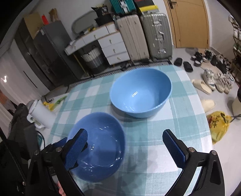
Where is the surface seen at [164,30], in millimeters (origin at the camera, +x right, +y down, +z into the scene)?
(507, -941, 818)

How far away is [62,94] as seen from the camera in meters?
1.594

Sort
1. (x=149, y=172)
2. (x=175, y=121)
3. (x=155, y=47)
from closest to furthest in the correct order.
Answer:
(x=149, y=172) < (x=175, y=121) < (x=155, y=47)

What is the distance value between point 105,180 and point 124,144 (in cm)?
14.8

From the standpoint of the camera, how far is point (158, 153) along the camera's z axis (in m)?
0.197

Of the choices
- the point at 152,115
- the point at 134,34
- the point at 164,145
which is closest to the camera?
the point at 164,145

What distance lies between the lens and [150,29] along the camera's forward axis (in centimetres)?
84.7

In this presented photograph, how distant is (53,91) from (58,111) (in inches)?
77.10

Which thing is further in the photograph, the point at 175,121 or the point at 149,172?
the point at 175,121

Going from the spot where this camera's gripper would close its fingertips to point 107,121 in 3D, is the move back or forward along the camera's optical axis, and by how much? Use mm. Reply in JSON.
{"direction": "forward", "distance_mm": 93}

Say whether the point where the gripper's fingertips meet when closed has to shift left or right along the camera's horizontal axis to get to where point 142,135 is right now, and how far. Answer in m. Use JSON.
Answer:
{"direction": "right", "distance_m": 0.048}

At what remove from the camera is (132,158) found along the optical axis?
0.690 ft

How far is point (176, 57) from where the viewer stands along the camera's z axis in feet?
3.795

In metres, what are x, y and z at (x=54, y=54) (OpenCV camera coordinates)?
(-1.255, -0.885, 1.125)

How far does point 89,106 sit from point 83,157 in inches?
9.14

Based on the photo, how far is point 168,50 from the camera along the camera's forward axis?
1.044 metres

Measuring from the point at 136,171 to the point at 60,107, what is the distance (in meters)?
0.759

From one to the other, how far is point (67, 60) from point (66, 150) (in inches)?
71.31

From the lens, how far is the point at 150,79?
282 mm

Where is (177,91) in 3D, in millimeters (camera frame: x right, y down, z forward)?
(187, -45, 285)

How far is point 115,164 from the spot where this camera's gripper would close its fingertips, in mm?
139

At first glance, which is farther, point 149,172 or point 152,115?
point 152,115

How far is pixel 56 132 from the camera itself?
35.9 centimetres

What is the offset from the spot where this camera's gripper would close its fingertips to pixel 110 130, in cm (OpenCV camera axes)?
(-3.8, 3.1, 10.6)

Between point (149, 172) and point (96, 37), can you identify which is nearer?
point (149, 172)

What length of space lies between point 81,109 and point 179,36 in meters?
1.945

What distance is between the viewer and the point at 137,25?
83.8 centimetres
